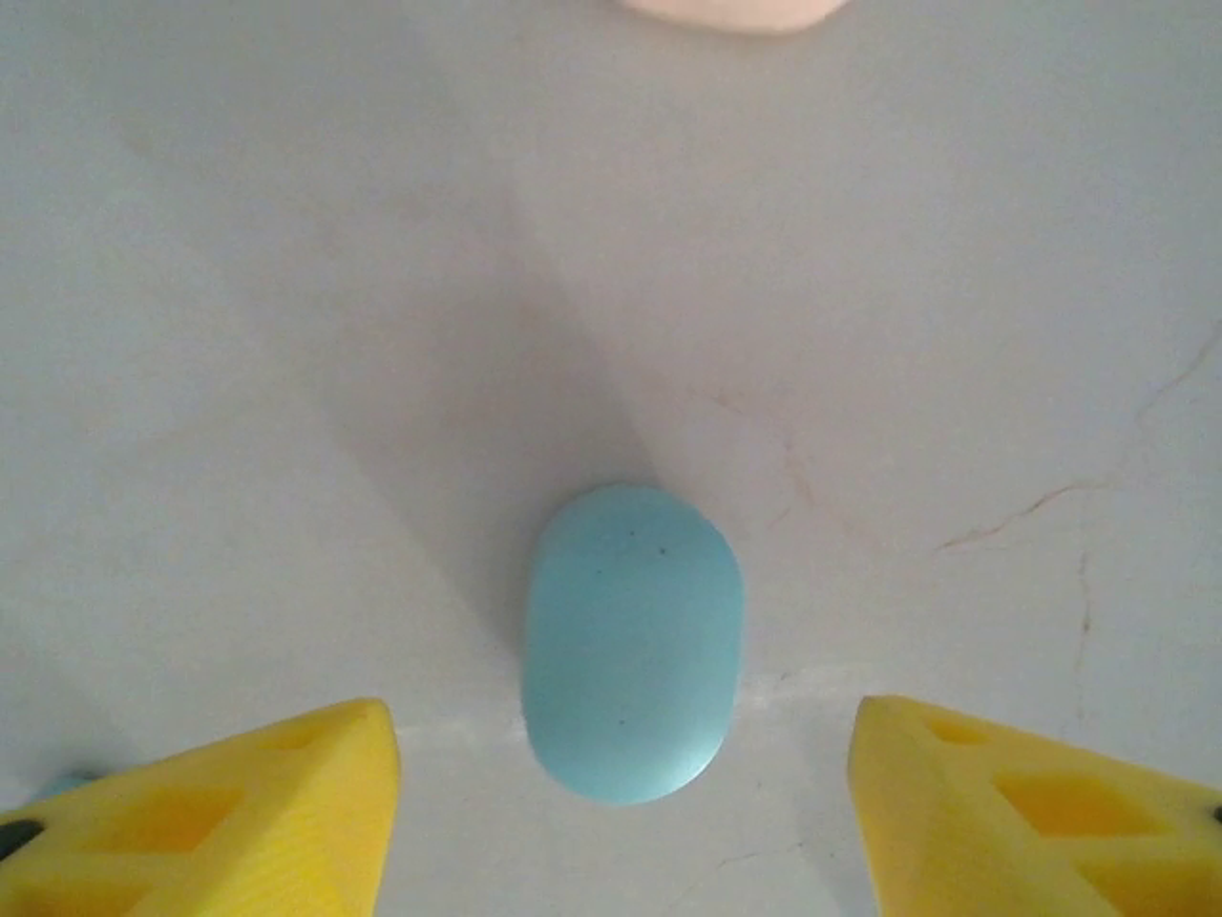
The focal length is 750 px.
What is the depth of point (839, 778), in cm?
17.2
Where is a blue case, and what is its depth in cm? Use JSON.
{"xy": [632, 640], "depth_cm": 13.1}
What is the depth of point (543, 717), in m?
0.135
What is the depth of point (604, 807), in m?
0.165
